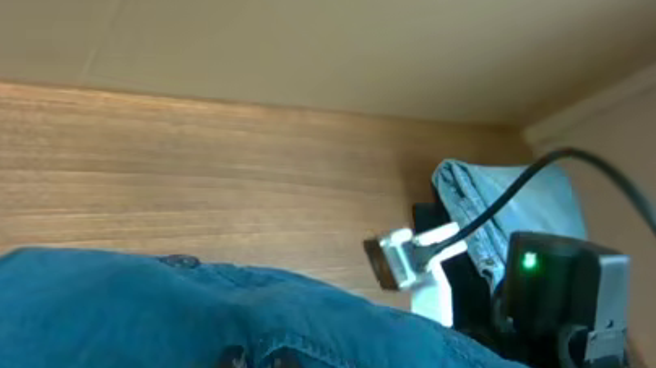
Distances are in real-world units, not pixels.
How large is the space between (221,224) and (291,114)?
196 mm

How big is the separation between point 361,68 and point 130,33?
276 millimetres

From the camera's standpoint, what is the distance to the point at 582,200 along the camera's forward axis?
34.55 inches

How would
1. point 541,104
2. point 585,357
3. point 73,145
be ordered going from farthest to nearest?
point 541,104
point 73,145
point 585,357

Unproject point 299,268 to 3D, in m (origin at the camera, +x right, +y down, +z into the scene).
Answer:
(-0.032, 0.088, 0.554)

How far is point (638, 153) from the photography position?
32.37 inches

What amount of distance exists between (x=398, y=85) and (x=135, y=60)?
0.34m

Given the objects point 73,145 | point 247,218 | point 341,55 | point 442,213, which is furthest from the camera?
point 442,213

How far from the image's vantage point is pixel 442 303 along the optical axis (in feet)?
1.29

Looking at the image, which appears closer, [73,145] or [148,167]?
[73,145]

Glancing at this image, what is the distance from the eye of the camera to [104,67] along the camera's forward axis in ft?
1.60

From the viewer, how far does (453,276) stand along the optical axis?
66.3cm

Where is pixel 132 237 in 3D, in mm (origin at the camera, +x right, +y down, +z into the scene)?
(-178, 49, 461)

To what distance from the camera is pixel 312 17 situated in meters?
0.51

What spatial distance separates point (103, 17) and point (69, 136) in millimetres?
120

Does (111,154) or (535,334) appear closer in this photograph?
(535,334)

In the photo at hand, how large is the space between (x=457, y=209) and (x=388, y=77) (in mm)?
184

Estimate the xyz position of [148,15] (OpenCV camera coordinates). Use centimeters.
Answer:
(-15.7, -14.8, 44.3)

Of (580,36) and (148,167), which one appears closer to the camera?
(148,167)

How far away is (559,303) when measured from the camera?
0.36 m

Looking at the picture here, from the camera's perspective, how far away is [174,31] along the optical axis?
473 millimetres

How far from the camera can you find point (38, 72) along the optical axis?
46.2 cm

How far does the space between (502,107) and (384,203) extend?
298mm
